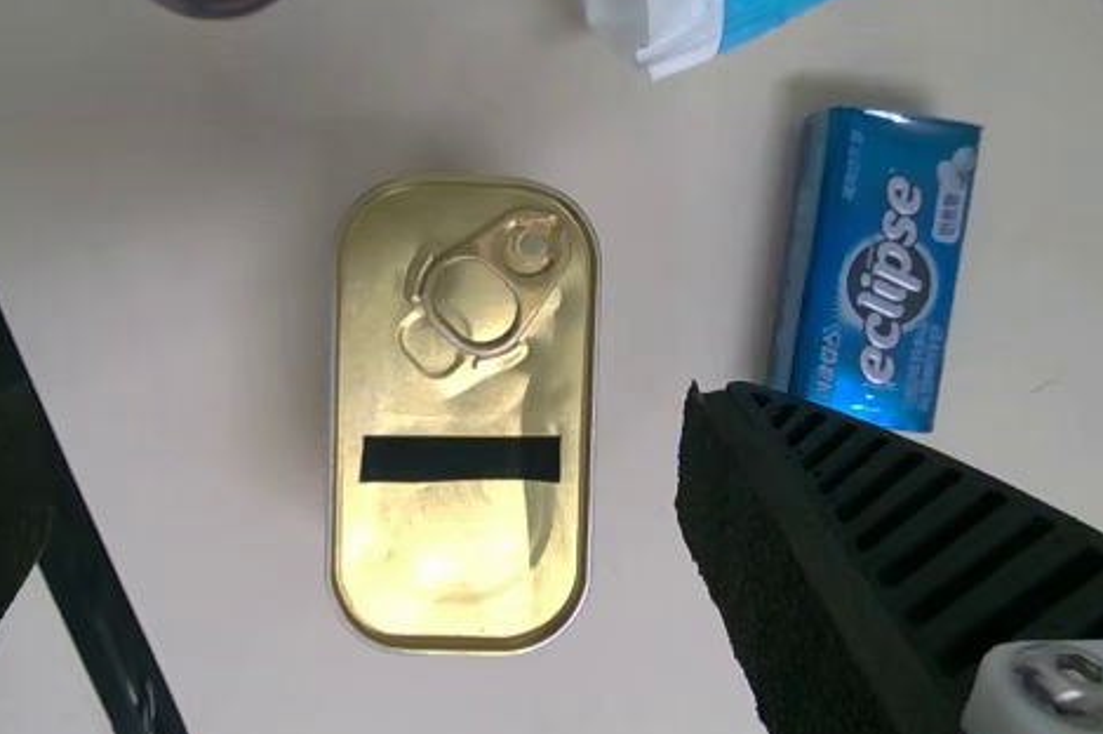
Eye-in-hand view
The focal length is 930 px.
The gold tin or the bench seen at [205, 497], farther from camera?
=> The bench
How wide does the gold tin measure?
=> Approximately 5.2 cm
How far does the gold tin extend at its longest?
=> Approximately 9.5 cm
